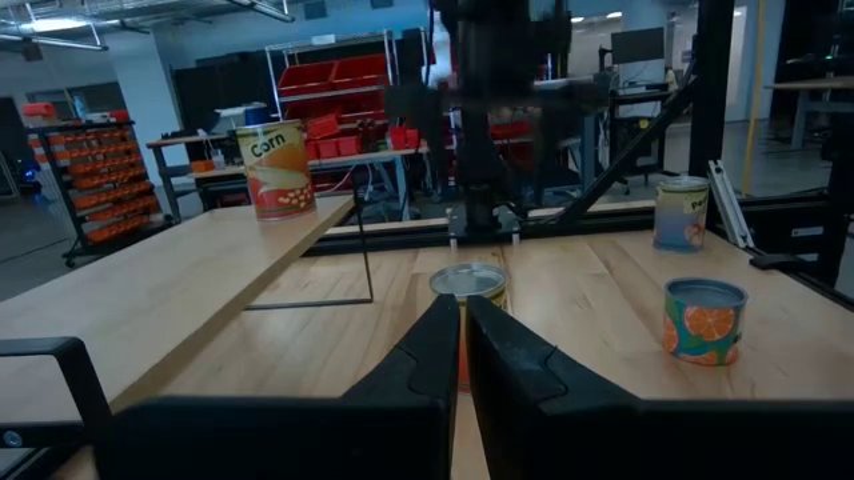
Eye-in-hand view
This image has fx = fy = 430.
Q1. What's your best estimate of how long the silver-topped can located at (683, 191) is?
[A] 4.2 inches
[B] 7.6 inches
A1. [A]

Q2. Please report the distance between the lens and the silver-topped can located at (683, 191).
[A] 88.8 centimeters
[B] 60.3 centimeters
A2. [B]

